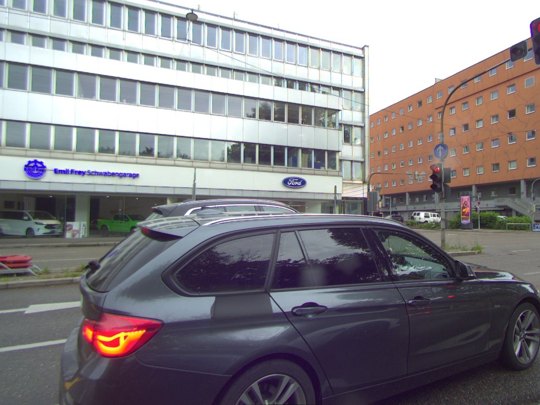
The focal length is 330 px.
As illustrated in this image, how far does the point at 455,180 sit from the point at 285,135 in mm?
47892

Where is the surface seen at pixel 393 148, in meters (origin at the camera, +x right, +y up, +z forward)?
(29.49, 12.37, 77.76)

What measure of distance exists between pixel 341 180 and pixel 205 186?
14106 mm

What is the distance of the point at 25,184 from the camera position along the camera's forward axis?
21.3 meters

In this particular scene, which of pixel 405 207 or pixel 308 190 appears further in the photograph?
pixel 405 207

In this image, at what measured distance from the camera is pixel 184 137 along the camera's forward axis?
27152 mm

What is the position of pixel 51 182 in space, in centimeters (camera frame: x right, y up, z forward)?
(-1381, 120, 2175)

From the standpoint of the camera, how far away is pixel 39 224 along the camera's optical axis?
77.8 ft

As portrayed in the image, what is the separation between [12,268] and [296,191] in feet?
71.5

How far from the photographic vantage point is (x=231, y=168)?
25500mm

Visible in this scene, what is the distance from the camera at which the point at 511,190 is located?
5420 centimetres

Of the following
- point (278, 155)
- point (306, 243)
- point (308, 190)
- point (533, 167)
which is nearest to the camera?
point (306, 243)

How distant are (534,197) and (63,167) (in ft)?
192

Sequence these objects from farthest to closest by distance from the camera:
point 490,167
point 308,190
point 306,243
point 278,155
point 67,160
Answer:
1. point 490,167
2. point 278,155
3. point 308,190
4. point 67,160
5. point 306,243

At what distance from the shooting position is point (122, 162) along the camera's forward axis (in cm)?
2306

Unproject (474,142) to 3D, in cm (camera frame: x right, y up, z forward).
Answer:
(3650, 1018, 5769)

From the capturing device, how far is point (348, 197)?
32905 millimetres

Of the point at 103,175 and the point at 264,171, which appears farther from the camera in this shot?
the point at 264,171

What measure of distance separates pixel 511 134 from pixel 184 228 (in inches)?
2507

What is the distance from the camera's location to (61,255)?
1168 cm

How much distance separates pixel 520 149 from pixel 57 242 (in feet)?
198

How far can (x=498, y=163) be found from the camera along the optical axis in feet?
174

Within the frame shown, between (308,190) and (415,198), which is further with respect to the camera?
(415,198)
